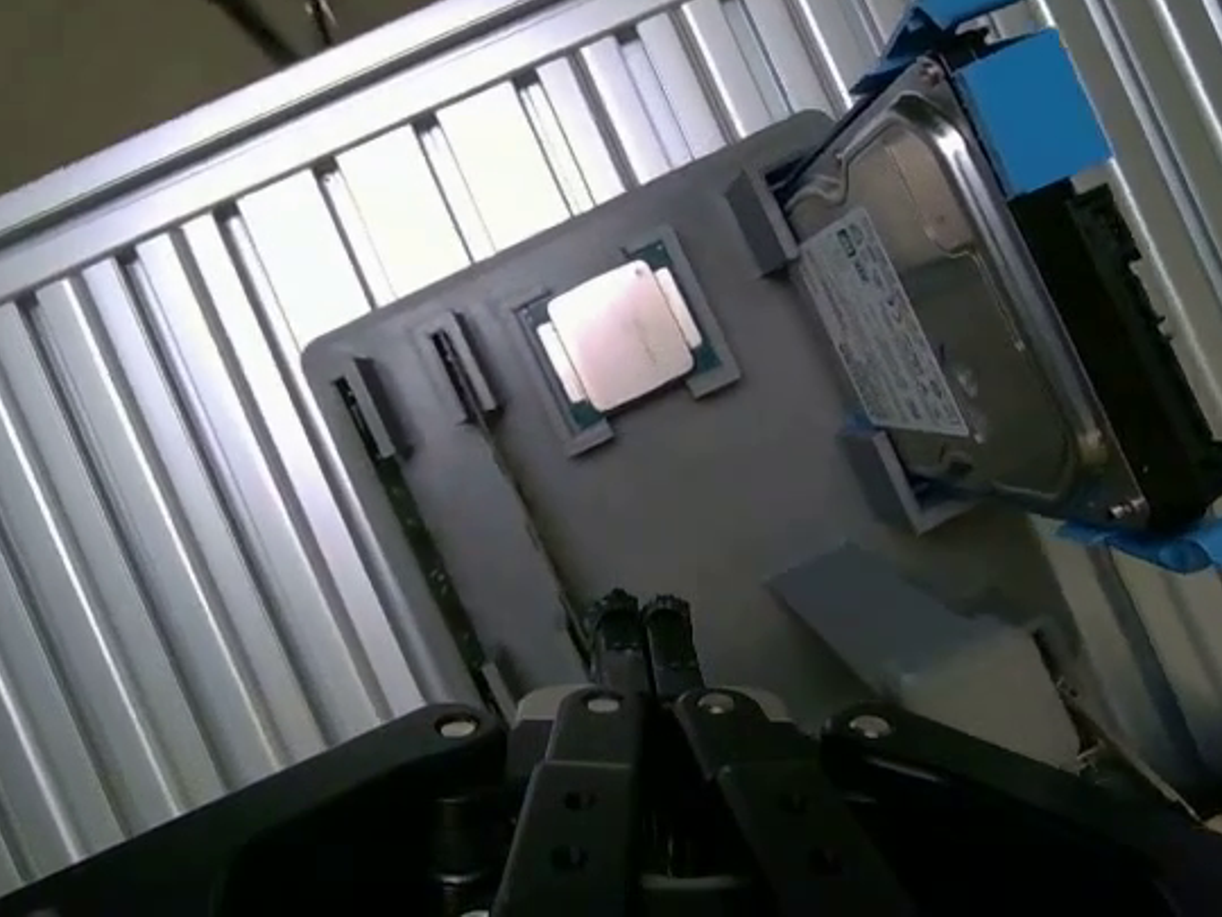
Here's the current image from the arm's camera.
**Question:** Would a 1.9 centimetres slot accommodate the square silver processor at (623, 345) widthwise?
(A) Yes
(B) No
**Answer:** B

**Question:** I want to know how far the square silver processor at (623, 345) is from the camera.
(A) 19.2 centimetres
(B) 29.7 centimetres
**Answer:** B

